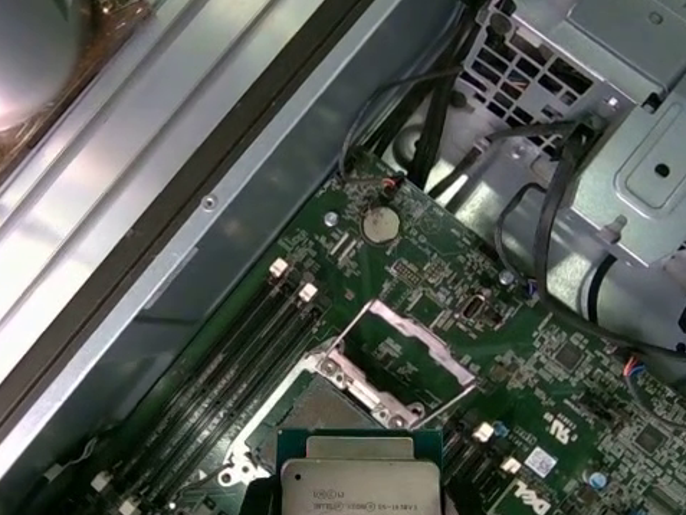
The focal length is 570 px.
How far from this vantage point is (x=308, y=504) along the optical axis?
14.1 cm

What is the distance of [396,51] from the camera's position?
26.5 centimetres

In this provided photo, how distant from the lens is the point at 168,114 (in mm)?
353

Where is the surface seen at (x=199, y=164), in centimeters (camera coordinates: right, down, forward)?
(-4.3, -2.8, 16.9)

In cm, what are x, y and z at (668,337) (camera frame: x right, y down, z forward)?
(17.9, 4.4, 32.8)

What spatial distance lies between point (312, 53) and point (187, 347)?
0.636 ft

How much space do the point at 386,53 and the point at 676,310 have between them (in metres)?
0.218

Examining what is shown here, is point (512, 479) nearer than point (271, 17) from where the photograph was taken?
Yes

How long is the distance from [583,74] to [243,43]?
20.3 cm

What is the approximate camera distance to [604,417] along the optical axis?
0.302 m

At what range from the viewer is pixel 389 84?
29.1cm

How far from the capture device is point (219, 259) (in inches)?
9.92

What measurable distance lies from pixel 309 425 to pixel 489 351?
0.104m

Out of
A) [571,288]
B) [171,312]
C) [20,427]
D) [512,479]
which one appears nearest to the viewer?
[20,427]

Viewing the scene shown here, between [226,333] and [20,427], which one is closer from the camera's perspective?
[20,427]

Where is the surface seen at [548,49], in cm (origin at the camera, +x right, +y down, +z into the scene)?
(8.8, -9.0, 25.6)

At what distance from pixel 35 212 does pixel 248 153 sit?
9.42 inches

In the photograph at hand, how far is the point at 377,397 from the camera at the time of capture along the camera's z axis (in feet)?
0.983

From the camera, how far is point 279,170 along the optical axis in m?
0.236

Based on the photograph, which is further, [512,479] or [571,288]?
[571,288]

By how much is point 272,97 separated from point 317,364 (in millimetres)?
170

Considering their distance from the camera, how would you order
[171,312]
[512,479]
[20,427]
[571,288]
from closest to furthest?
[20,427] → [171,312] → [512,479] → [571,288]

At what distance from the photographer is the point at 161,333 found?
0.254 metres
